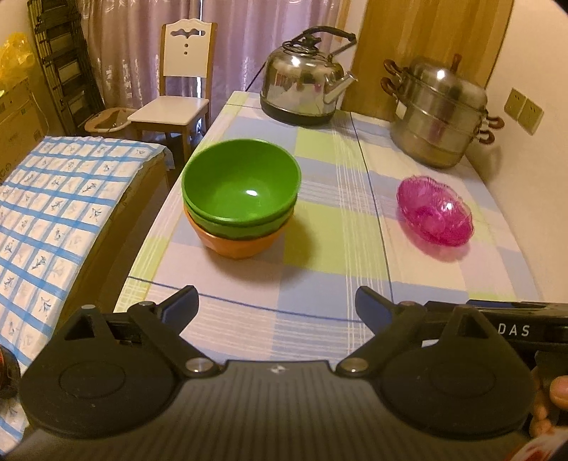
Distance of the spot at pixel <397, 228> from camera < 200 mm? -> nope
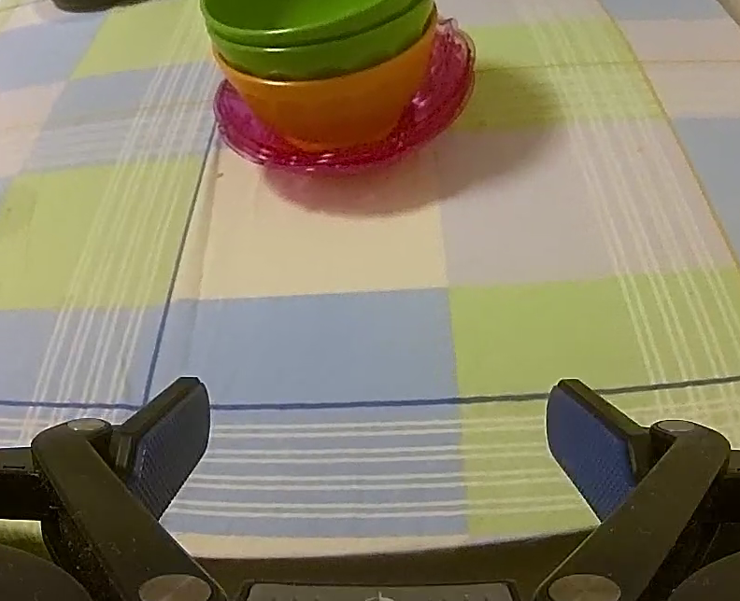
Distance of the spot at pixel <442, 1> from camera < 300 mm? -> nope
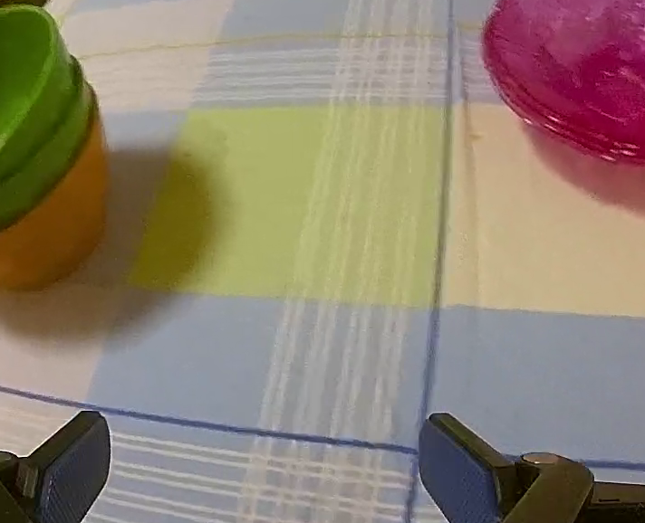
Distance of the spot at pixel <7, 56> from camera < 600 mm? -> yep
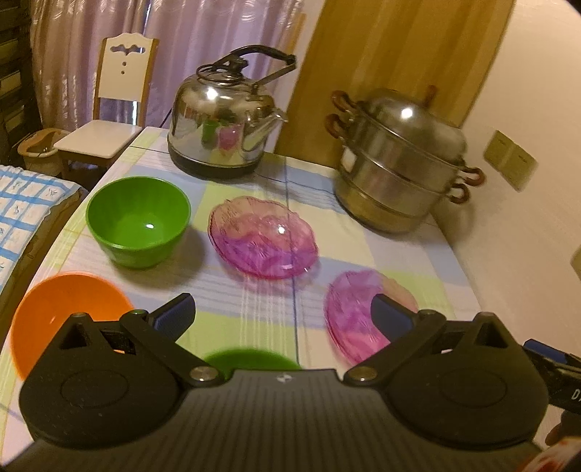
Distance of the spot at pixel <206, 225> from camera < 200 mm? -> nope
